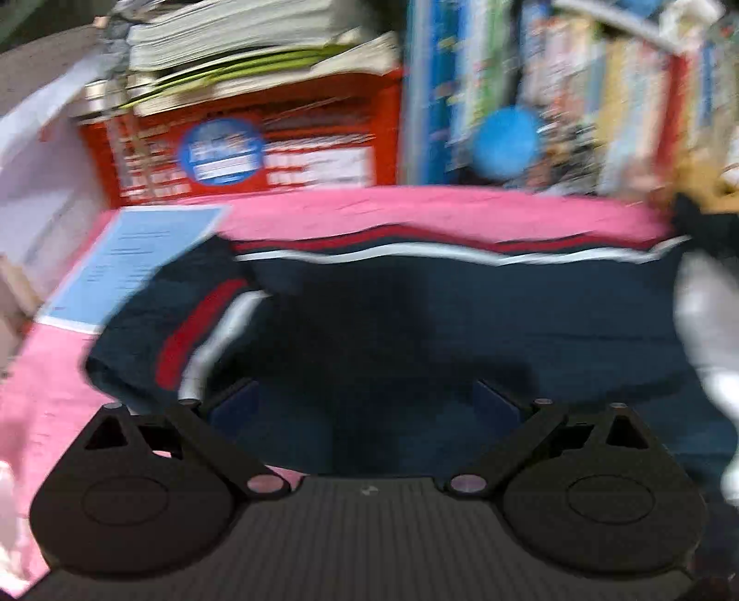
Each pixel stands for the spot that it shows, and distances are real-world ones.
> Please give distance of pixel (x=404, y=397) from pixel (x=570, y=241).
203 millimeters
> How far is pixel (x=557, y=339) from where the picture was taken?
186 millimeters
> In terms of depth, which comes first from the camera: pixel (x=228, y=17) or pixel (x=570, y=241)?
pixel (x=228, y=17)
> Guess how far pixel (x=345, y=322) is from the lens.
204 millimeters
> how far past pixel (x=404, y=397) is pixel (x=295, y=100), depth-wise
93 millimeters
